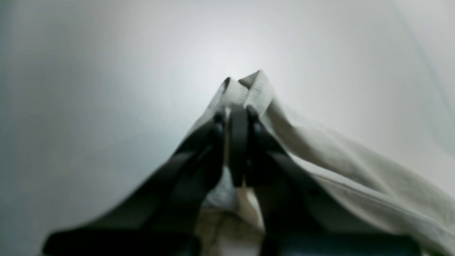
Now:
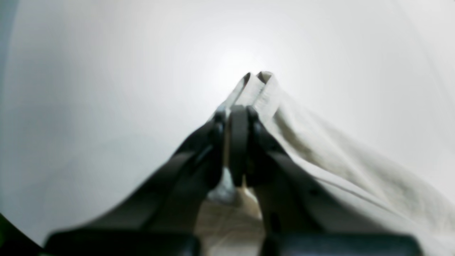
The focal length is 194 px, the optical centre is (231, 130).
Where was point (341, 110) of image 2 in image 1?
[330, 117]
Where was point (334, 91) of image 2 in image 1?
[321, 96]
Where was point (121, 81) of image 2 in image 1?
[80, 101]
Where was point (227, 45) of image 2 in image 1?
[200, 52]
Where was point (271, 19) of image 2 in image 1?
[249, 20]
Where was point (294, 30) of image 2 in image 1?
[275, 31]
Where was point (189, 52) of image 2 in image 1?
[157, 63]
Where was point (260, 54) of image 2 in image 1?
[238, 61]
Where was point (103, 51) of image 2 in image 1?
[58, 69]
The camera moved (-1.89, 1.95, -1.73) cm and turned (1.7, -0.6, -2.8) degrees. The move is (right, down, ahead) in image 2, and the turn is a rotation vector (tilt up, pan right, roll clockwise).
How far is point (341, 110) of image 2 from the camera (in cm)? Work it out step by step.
Same point in image 1: (330, 117)
Lens distortion: small
With the camera's turn undone = (330, 117) rotated by (-1.7, 0.6, 2.8) degrees = (333, 128)
Disparity in y = 128 - 110 = 18 px
Pixels from centre = 128 - 130 = -2 px
Depth = (focal length * move down - pixels from centre * move ahead) / disparity = (194 * 1.95 - (-2) * (-1.73)) / 18 = (378.3 - 3.46) / 18 = 374.84 / 18 = 20.8 cm
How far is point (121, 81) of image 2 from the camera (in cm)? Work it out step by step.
Same point in image 1: (80, 101)
Lens distortion: small
With the camera's turn undone = (80, 101) rotated by (-1.7, 0.6, 2.8) degrees = (85, 100)
Disparity in x = 85 - 121 = -36 px
Pixels from centre = 85 - 231 = -146 px
Depth = (focal length * move right - pixels from centre * move ahead) / disparity = (194 * (-1.89) - (-146) * (-1.73)) / (-36) = (-366.66 - 252.58) / (-36) = -619.24 / (-36) = 17.2 cm
